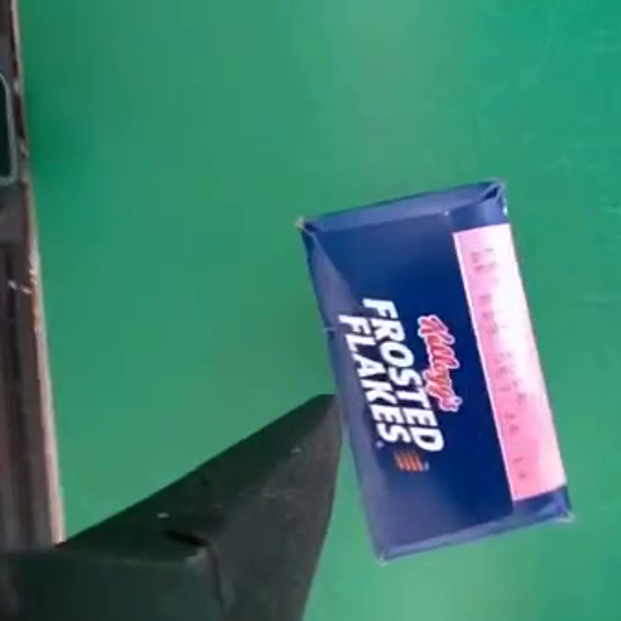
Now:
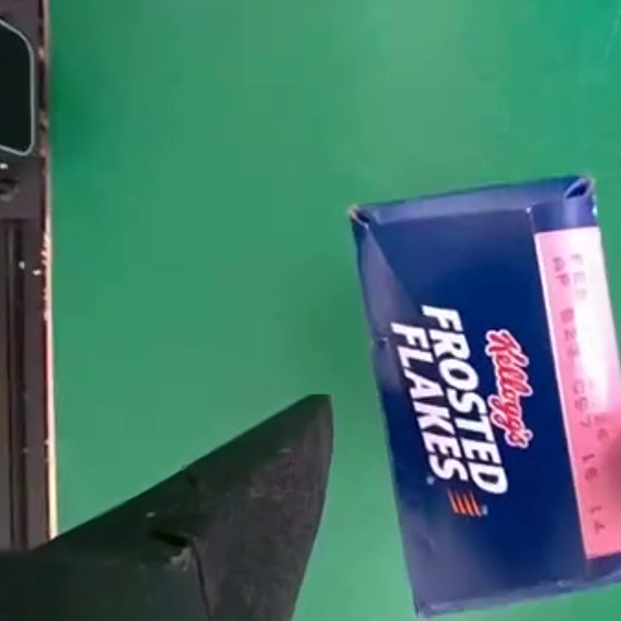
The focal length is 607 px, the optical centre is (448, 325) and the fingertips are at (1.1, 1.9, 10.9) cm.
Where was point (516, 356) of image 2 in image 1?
[444, 336]
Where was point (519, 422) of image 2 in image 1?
[449, 391]
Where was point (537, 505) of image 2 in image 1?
[468, 459]
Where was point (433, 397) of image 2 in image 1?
[377, 374]
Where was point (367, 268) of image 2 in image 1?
[317, 269]
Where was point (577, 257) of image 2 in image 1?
[490, 250]
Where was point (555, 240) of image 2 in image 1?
[471, 237]
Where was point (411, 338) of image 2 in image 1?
[356, 326]
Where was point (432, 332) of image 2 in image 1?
[372, 320]
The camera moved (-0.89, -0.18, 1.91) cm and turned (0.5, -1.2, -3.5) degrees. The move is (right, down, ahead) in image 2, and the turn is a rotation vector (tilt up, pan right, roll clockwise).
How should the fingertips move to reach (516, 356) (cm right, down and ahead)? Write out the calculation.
Same point in image 1: (444, 336)
Lens distortion: small
With the camera's turn undone = (444, 336) rotated by (-0.5, 1.2, 3.5) degrees = (456, 341)
Disparity in x = 456 - 516 = -60 px
Pixels from centre = 456 - 448 = 8 px
Depth = (focal length * move right - pixels from centre * move ahead) / disparity = (607 * (-0.89) - 8 * 1.91) / (-60) = (-540.23 - 15.28) / (-60) = -555.51 / (-60) = 9.3 cm
Right of the camera = (x - centre x) * depth / focal length = (516 - 448) * 9.3 / 607 = 1.0 cm
Down from the camera = (y - centre y) * depth / focal length = (356 - 325) * 9.3 / 607 = 0.5 cm
From the fingertips = (right, down, depth) - fingertips = (1.0, 0.5, 9.3) - (1.1, 1.9, 10.9) = (-0.1, -1.4, -1.6) cm
If I closed now, would that point be between the fingertips? no
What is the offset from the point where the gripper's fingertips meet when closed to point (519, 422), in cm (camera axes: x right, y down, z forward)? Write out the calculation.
Same point in image 1: (449, 391)
Lens distortion: small
With the camera's turn undone = (449, 391) rotated by (-0.5, 1.2, 3.5) degrees = (458, 397)
Disparity in x = 458 - 519 = -61 px
Pixels from centre = 458 - 448 = 10 px
Depth = (focal length * move right - pixels from centre * move ahead) / disparity = (607 * (-0.89) - 10 * 1.91) / (-61) = (-540.23 - 19.1) / (-61) = -559.33 / (-61) = 9.2 cm
Right of the camera = (x - centre x) * depth / focal length = (519 - 448) * 9.2 / 607 = 1.1 cm
Down from the camera = (y - centre y) * depth / focal length = (422 - 325) * 9.2 / 607 = 1.5 cm
From the fingertips = (right, down, depth) - fingertips = (1.1, 1.5, 9.2) - (1.1, 1.9, 10.9) = (0.0, -0.4, -1.7) cm
If I closed now, would that point be between the fingertips? yes
